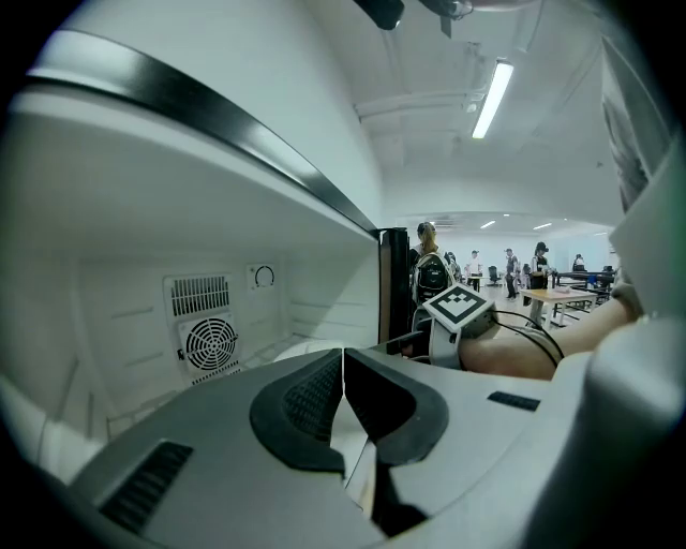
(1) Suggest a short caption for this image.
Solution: Gripper reaching into a white compartment
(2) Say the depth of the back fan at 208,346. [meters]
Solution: 0.183 metres or so.
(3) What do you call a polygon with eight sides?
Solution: An octagon
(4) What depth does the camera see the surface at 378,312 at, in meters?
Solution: I'd say 0.278 metres.
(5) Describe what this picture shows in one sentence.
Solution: A wide-angle view from a gripper with black fingers reaching into a white, fridge-like compartment, with a person's arm close by and several people standing in a bright room behind.
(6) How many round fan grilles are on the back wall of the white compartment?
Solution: One
